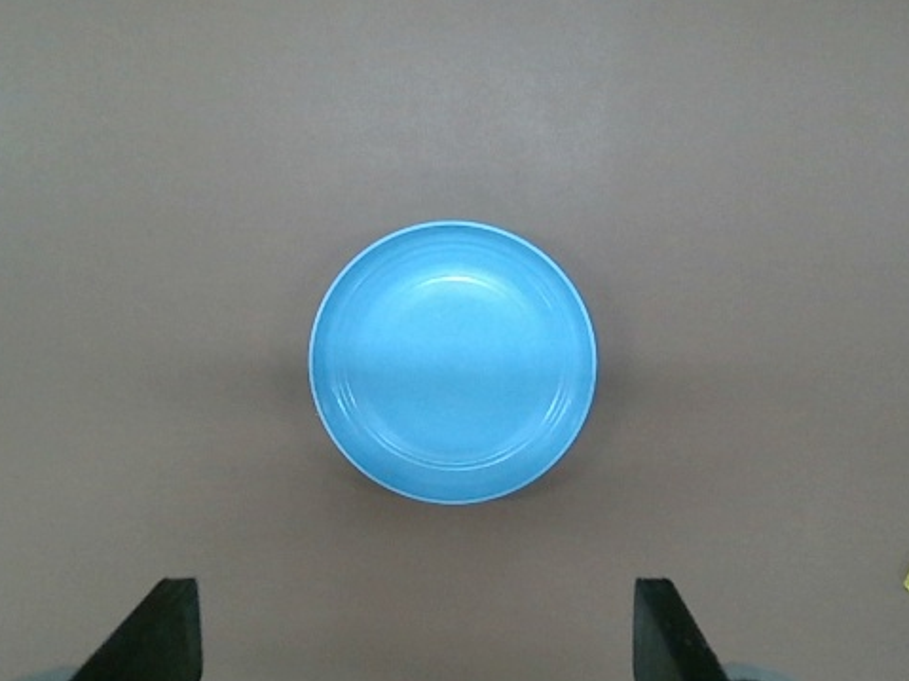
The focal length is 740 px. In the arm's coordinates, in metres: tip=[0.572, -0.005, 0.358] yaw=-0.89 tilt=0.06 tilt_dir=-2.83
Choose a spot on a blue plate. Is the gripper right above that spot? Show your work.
Blue plate: pixel (452, 359)
Going straight down, the gripper lands at: (462, 328)
Gap right in the image ≈ -0.008 m
Gap up in the image ≈ -0.022 m
Image right, in the arm's axes = (cos(yaw), sin(yaw)) = (cos(-0.89), sin(-0.89)) = (0.629, -0.777)
Image up, in the arm's axes = (-sin(yaw), cos(yaw)) = (0.777, 0.629)
Move = gap right × image right + gap up × image up = -0.008 × (0.629, -0.777) + (-0.022) × (0.777, 0.629) = (-0.022, -0.008) m
Target = tip + move = (0.572, -0.005) + (-0.022, -0.008) = (0.550, -0.013) m
Length of the move = √((-0.022)² + (-0.008)²) = 0.023 m
Lined up (within 0.02 m)? 0.023 ≥ 0.02, so no
